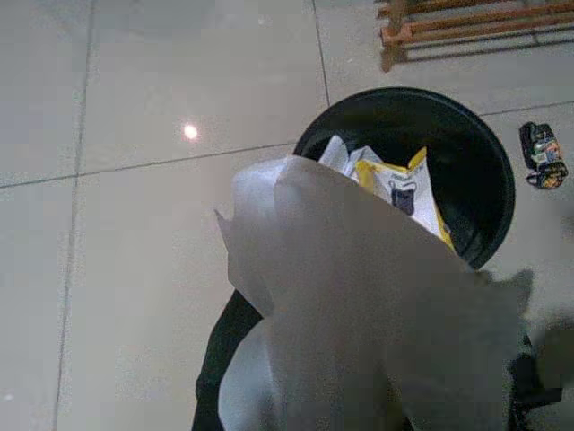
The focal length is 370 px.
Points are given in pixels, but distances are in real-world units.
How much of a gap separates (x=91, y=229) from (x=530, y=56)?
0.939 meters

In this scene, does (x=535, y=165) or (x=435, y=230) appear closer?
(x=435, y=230)

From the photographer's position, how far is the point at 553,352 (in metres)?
0.578

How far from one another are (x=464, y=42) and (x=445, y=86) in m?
0.111

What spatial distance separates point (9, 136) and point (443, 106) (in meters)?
0.901

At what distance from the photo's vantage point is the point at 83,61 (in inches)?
33.36

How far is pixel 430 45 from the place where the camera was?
29.20 inches

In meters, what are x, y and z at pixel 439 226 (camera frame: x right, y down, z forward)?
(0.175, 0.009, 0.423)

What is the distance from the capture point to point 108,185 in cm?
75.6

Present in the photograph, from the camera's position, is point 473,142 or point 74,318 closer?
point 473,142

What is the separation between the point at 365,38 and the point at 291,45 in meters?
0.158

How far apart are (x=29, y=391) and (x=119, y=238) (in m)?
0.316

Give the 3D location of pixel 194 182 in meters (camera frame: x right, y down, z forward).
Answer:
(-0.192, -0.073, 0.734)

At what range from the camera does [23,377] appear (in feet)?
2.215

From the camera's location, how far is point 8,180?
0.785m

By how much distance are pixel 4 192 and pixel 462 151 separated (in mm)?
892

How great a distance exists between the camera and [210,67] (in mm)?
801

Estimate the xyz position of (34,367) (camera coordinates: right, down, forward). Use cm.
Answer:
(-47.6, 27.6, 67.8)

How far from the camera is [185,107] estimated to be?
0.782 m

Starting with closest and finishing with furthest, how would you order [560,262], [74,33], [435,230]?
[435,230] → [560,262] → [74,33]

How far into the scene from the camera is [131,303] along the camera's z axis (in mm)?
687

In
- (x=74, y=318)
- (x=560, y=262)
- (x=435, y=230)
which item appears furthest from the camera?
(x=74, y=318)

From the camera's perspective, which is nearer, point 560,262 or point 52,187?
point 560,262
